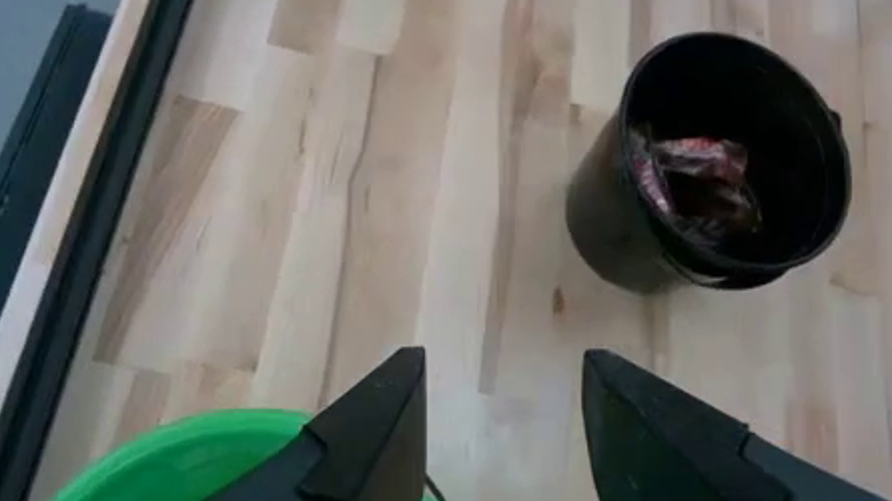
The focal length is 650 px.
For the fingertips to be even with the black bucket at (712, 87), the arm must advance 33.0 centimetres.
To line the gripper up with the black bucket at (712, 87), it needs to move 15.7 centimetres to the right.
